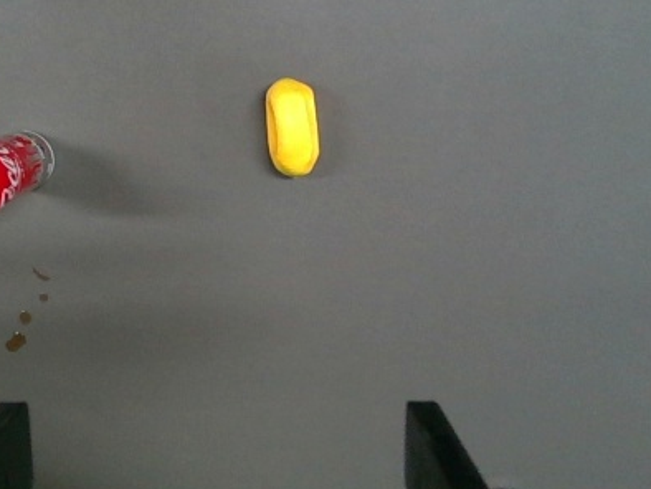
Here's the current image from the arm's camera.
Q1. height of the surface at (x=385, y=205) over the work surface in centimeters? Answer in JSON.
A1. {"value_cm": 0.0}

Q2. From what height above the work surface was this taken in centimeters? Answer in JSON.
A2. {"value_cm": 57.1}

